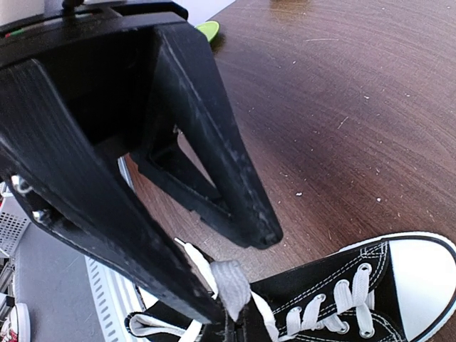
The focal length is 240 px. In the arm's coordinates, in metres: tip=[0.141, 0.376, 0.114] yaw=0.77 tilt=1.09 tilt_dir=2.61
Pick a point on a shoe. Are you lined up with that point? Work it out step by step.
Shoe: at (385, 288)
Where the gripper would land if it went straight down: (235, 298)
Gap right in the image ~ 0.067 m
Gap up in the image ~ -0.003 m
Image right, in the arm's axes = (cos(yaw), sin(yaw)) = (cos(0.77), sin(0.77)) = (0.718, 0.696)
Image up, in the arm's axes = (-sin(yaw), cos(yaw)) = (-0.696, 0.718)
Move = gap right * image right + gap up * image up = 0.067 * (0.718, 0.696) + (-0.003) * (-0.696, 0.718) = (0.050, 0.044) m
New position = tip + move = (0.141, 0.376) + (0.050, 0.044) = (0.191, 0.420) m
Distance to move = sqrt(0.050**2 + 0.044**2) = 0.067 m
Lined up (within 0.02 m)? 0.067 >= 0.02, so no
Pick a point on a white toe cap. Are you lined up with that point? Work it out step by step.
White toe cap: at (423, 263)
Where the gripper would land if it went straight down: (235, 298)
Gap right in the image ~ 0.095 m
Gap up in the image ~ 0.006 m
Image right, in the arm's axes = (cos(yaw), sin(yaw)) = (cos(0.77), sin(0.77)) = (0.718, 0.696)
Image up, in the arm's axes = (-sin(yaw), cos(yaw)) = (-0.696, 0.718)
Move = gap right * image right + gap up * image up = 0.095 * (0.718, 0.696) + 0.006 * (-0.696, 0.718) = (0.064, 0.070) m
New position = tip + move = (0.141, 0.376) + (0.064, 0.070) = (0.205, 0.446) m
Distance to move = sqrt(0.064**2 + 0.070**2) = 0.095 m
Lined up (within 0.02 m)? 0.095 >= 0.02, so no
